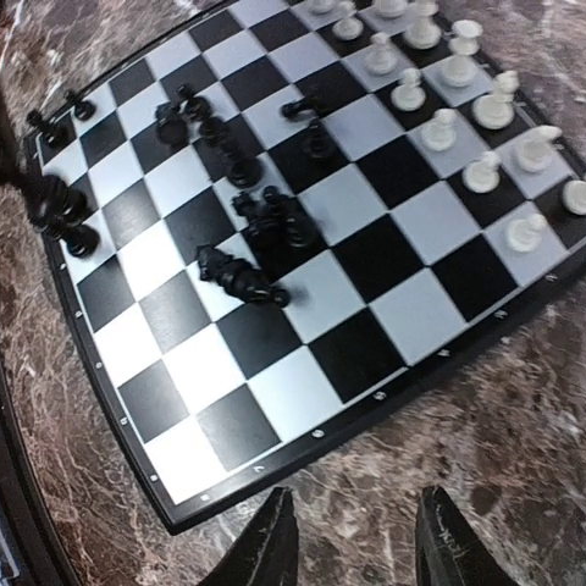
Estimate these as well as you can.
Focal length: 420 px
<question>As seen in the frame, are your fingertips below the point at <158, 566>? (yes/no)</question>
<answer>no</answer>
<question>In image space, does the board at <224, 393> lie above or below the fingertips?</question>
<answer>above</answer>
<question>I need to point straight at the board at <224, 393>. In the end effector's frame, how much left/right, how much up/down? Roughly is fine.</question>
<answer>0.06m to the left, 0.03m down</answer>
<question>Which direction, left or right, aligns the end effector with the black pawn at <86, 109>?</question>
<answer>left</answer>
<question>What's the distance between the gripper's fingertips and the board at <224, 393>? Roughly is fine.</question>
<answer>0.11m</answer>
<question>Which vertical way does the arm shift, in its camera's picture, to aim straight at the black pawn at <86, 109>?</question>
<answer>up</answer>
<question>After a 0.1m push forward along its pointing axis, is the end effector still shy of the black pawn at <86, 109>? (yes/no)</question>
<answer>yes</answer>
